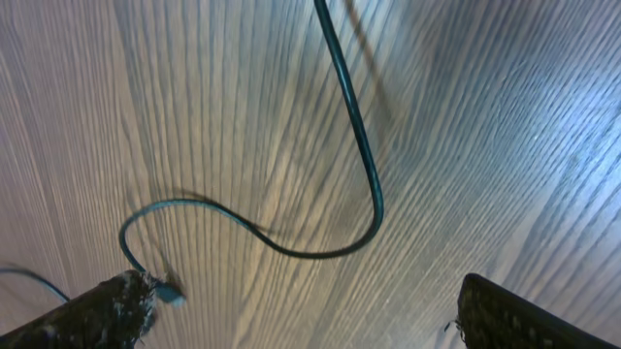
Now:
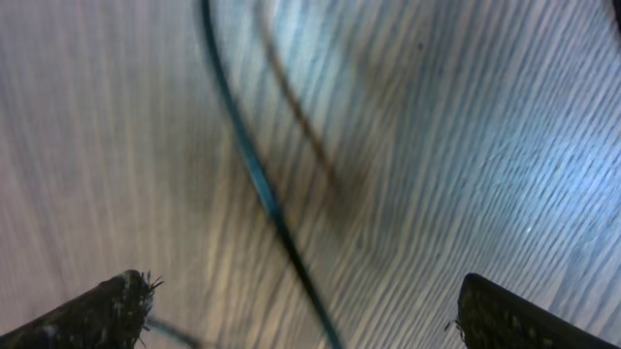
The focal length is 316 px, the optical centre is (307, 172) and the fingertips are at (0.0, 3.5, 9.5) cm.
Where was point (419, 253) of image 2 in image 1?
[443, 154]
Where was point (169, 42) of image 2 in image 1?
out of view
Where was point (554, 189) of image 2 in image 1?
[561, 103]
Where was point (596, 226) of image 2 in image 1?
[592, 136]
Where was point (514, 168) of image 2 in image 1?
[530, 83]
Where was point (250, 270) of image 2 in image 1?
[304, 165]
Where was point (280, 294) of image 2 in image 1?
[327, 185]
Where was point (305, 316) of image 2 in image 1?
[344, 206]
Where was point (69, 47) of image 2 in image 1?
out of view
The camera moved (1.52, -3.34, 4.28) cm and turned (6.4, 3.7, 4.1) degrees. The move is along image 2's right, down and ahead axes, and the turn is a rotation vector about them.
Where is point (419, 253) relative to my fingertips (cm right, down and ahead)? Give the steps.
In image 1: (443, 154)
Lens distortion: small
Without the rotation = (443, 154) rotated by (-6.4, -3.7, -4.1) degrees = (419, 181)
Shift in y = 181 − 253 = -72 px
Pixels from centre = 181 − 172 = 9 px
Depth = (focal length × move down − pixels from centre × move ahead) ÷ shift = (316 × (-3.34) − 9 × 4.28) ÷ (-72) = (-1055.44 − 38.52) ÷ (-72) = -1093.96 ÷ (-72) = 15.2 cm
Right of the camera = (x − centre x) × depth ÷ focal length = (419 − 307) × 15.2 ÷ 316 = 5.4 cm
Down from the camera = (y − centre y) × depth ÷ focal length = (253 − 172) × 15.2 ÷ 316 = 3.9 cm
From the fingertips = (right, down, depth) − fingertips = (5.4, 3.9, 15.2) − (0.0, 3.5, 9.5) = (5.4, 0.4, 5.7) cm
Would the fingertips close on that exact spot? no
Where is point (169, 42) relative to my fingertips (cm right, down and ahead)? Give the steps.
In image 1: out of view, so can't triangulate
Depth by eye ≈ 13.4 cm
Right of the camera = (x − centre x) × depth ÷ focal length = (169 − 307) × 13.4 ÷ 316 = -5.9 cm
Down from the camera = (y − centre y) × depth ÷ focal length = (42 − 172) × 13.4 ÷ 316 = -5.5 cm
From the fingertips = (right, down, depth) − fingertips = (-5.9, -5.5, 13.4) − (0.0, 3.5, 9.5) = (-5.9, -9.0, 3.9) cm
Would the fingertips close on that exact spot? no
